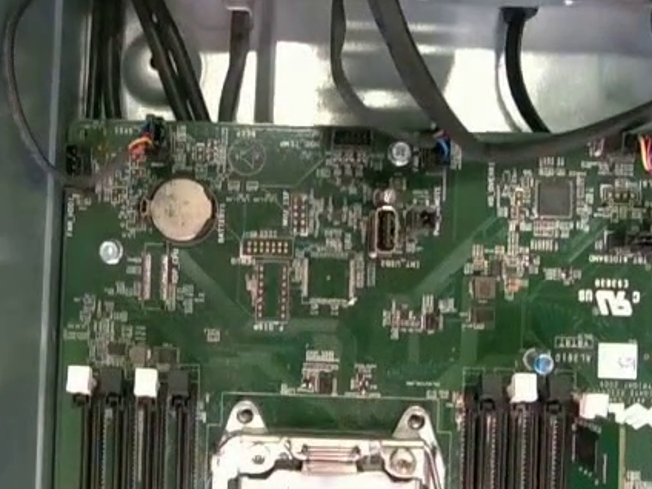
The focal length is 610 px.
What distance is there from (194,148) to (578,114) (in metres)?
0.14

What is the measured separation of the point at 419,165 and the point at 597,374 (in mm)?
91

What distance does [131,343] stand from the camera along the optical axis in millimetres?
196

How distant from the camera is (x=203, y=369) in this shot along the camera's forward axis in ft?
0.65

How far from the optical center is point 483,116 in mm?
222

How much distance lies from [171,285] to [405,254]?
0.08 meters

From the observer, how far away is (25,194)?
0.17m

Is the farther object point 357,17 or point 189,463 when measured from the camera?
point 357,17

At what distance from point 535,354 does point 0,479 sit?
16.8cm

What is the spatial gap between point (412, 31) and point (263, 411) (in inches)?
5.62

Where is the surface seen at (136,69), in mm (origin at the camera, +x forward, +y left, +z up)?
(218, 68, 63)

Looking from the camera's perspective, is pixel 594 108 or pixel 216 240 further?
pixel 594 108

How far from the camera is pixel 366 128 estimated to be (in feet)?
0.66

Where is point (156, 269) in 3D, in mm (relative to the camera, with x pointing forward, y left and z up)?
(198, 56, -8)

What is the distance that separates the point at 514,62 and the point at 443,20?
0.03 m

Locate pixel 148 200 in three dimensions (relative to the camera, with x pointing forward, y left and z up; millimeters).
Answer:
(192, 57, 14)

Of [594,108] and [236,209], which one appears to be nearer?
[236,209]

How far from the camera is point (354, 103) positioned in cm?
21.6

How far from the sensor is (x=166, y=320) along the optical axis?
0.20 meters

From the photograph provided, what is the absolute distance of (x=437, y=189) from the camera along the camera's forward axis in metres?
0.21

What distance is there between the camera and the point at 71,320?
0.20 m
